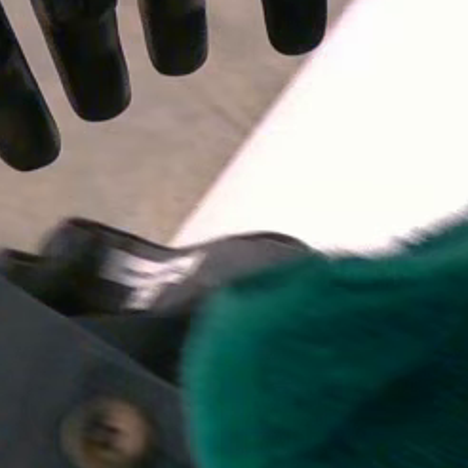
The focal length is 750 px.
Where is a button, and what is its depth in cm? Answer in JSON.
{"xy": [105, 434], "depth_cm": 16.8}
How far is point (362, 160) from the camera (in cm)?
39.3
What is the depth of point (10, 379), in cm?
17.6
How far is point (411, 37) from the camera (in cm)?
45.5
